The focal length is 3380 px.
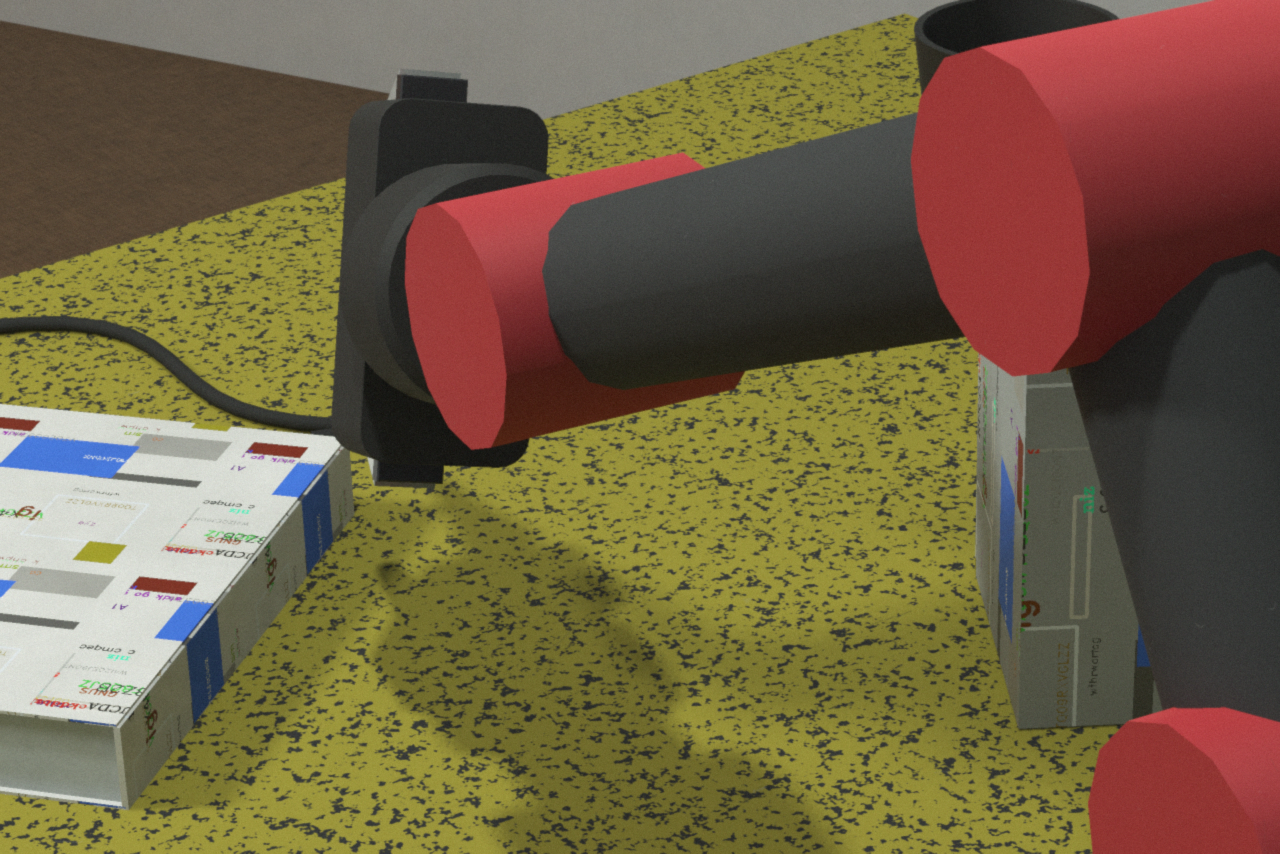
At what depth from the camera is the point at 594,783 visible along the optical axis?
95.3cm

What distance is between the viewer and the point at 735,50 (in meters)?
3.82

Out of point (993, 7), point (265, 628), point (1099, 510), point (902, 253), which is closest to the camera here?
point (902, 253)

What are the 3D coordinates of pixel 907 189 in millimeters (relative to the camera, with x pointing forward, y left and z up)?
(657, -52, 46)

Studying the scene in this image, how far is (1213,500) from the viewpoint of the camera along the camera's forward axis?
1.975ft

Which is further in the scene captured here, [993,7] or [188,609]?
[993,7]

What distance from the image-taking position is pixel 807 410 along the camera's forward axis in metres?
1.17

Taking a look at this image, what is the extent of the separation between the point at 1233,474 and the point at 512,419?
0.24 m

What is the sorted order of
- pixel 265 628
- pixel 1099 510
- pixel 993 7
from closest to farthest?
pixel 1099 510, pixel 265 628, pixel 993 7

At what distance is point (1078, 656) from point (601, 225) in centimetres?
25.6

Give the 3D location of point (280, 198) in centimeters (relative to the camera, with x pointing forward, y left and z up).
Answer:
(136.3, 14.5, 9.2)

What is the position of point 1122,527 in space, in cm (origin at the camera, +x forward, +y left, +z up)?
(61.9, -8.8, -1.8)

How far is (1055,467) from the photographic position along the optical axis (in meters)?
0.94

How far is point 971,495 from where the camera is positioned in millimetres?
1108

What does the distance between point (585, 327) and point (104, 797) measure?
0.829ft

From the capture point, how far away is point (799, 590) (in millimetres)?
1052

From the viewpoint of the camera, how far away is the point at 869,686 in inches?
39.28

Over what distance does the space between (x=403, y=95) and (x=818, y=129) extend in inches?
18.54

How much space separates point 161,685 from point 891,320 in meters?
0.35

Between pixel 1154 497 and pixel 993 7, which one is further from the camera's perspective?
pixel 993 7

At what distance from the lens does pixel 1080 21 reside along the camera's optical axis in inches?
49.01

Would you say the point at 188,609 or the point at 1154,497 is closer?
the point at 1154,497

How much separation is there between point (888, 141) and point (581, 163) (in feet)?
2.37
